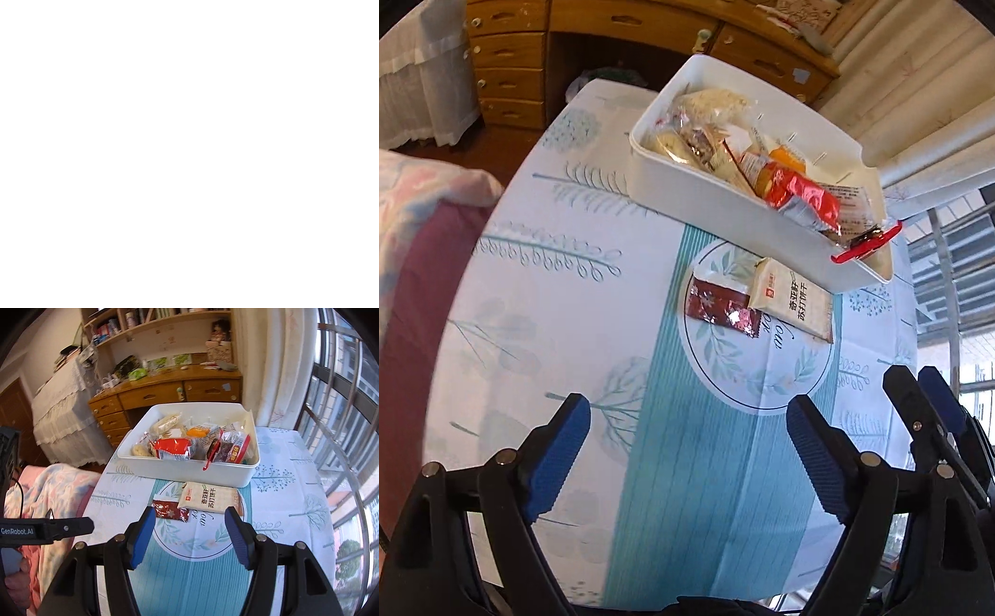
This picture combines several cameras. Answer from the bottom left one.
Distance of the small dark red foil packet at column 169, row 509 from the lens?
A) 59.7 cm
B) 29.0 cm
B

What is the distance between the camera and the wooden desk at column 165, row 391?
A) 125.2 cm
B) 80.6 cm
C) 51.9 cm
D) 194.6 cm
B

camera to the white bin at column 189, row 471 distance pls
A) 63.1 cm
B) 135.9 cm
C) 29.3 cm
C

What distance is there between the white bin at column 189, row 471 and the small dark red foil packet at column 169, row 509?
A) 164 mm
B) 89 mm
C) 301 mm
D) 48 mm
B

